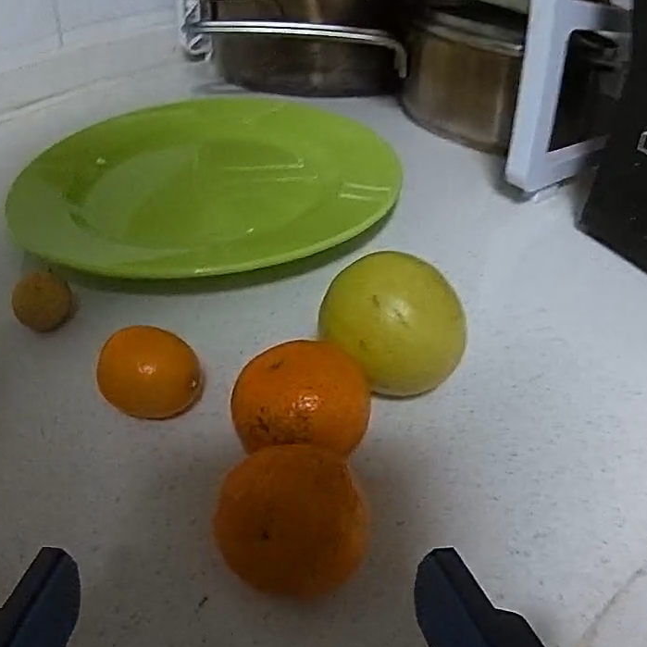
The physical width of the orange @ column 292, row 512 comes out to 0.039 meters.
Checking the lime-green plate against the orange @ column 292, row 512, the one with less depth is the orange.
